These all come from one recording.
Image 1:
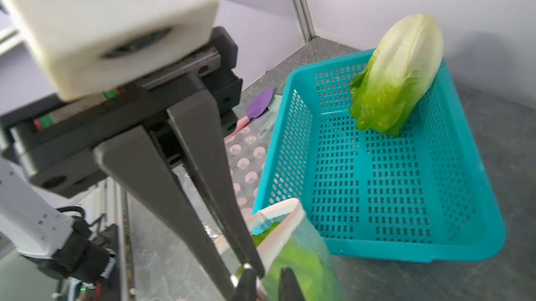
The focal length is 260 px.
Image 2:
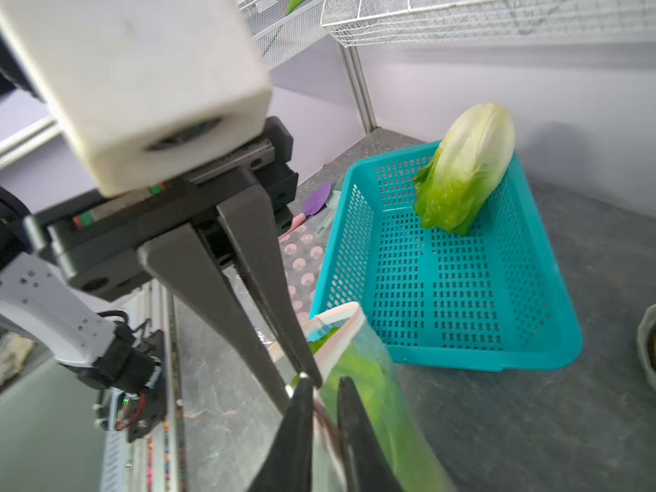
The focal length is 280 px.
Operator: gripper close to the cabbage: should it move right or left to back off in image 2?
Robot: Left.
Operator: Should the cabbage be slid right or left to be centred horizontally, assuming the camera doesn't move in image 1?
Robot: Left.
